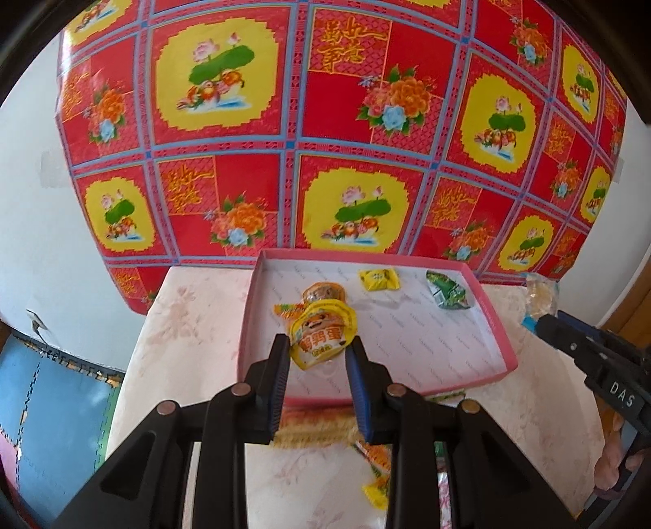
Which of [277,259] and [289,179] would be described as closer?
[289,179]

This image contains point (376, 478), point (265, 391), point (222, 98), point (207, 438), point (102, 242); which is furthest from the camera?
point (102, 242)

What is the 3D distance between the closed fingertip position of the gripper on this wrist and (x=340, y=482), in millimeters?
125

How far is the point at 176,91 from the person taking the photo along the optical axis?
151 millimetres

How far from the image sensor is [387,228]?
0.28 metres

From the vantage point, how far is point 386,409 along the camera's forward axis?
72 millimetres

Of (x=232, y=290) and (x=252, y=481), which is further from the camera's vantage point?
(x=232, y=290)

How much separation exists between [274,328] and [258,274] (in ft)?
0.21

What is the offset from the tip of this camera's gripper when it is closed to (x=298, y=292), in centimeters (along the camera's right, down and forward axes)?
(-1.9, -1.8, 14.9)

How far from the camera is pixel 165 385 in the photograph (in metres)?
0.18

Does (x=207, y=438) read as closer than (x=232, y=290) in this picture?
Yes

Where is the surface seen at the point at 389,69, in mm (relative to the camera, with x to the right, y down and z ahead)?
(65, -180, 152)

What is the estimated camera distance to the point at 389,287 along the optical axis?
0.957 feet

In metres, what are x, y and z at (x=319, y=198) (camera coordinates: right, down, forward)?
(0.004, -0.081, 0.247)

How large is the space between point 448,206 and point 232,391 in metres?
0.28

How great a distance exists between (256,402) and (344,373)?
15.3 cm

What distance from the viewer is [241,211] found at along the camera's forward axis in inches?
9.87

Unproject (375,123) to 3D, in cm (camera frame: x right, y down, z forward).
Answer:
(5.5, -14.0, 19.2)

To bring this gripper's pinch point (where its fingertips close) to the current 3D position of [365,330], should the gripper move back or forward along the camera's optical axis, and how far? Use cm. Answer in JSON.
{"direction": "forward", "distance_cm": 12.1}

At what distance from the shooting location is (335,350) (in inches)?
4.35

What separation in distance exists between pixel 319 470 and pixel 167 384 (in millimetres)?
150

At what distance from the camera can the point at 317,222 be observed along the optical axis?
10.53 inches

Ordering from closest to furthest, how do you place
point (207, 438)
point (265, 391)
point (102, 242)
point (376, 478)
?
point (207, 438) → point (265, 391) → point (376, 478) → point (102, 242)

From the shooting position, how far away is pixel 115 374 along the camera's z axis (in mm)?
619

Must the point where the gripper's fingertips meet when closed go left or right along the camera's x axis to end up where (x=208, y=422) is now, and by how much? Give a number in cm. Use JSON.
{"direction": "left", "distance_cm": 3.2}

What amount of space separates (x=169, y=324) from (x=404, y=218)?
284 millimetres

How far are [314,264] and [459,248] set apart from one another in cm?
19.8
